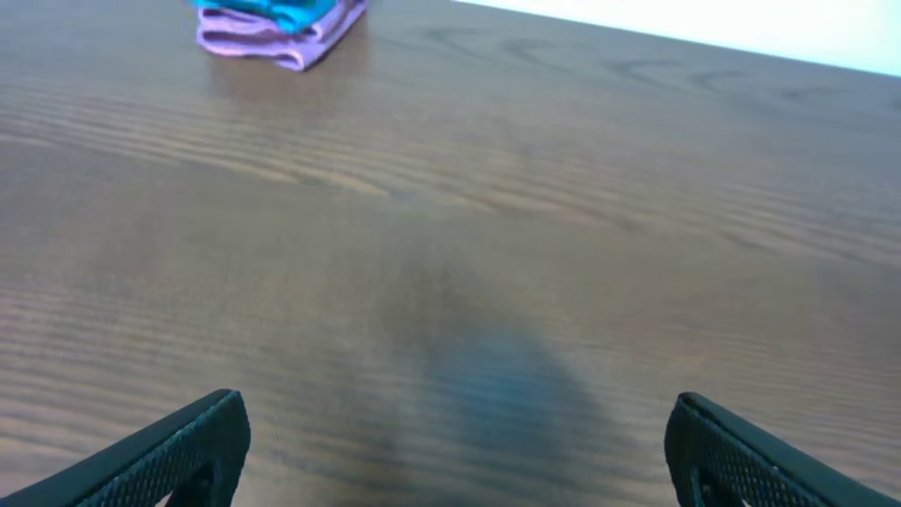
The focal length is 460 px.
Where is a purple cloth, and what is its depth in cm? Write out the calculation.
Location: (235, 34)
Edge pixels: (199, 42), (344, 33)
Size in the image = √((344 − 199)² + (42 − 33)²) = 145 px
True size ≈ 12.6 cm
Distance from the camera = focal length × true size / size in the image = 460 × 12.6 / 145 = 40.0 cm
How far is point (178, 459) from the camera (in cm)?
7.3
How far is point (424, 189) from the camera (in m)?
0.321
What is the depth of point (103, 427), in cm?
19.5
